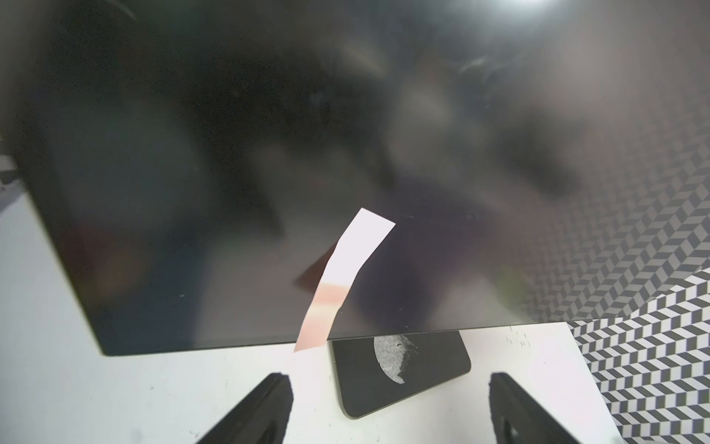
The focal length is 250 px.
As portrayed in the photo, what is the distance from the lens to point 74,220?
87 millimetres

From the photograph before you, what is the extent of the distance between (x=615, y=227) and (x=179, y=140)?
28.4cm

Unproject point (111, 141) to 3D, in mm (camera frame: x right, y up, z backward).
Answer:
(-81, 26, -79)

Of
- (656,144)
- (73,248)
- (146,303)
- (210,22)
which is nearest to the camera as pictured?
(210,22)

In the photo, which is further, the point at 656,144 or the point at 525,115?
the point at 656,144

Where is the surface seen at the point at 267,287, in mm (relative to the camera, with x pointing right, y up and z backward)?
(-53, -30, -134)

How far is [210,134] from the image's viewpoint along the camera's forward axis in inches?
3.36

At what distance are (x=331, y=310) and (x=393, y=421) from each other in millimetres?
258

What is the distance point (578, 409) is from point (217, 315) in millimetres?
750

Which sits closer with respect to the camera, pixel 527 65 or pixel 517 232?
pixel 527 65

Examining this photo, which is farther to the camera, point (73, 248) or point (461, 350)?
point (461, 350)

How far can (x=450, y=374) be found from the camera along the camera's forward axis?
1.330 ft

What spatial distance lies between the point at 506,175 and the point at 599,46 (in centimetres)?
5.9

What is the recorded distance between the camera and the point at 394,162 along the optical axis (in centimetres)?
11.2

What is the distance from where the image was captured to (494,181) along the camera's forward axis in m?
0.134

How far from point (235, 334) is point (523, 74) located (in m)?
0.191

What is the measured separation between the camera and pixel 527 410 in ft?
0.247

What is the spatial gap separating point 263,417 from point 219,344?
8.8 centimetres

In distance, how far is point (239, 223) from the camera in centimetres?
10.7

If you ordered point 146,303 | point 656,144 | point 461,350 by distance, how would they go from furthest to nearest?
1. point 461,350
2. point 656,144
3. point 146,303

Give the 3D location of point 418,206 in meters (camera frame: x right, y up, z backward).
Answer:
(0.027, 0.011, -0.130)

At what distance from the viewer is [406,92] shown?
96mm

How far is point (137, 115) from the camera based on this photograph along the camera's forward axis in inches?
3.05
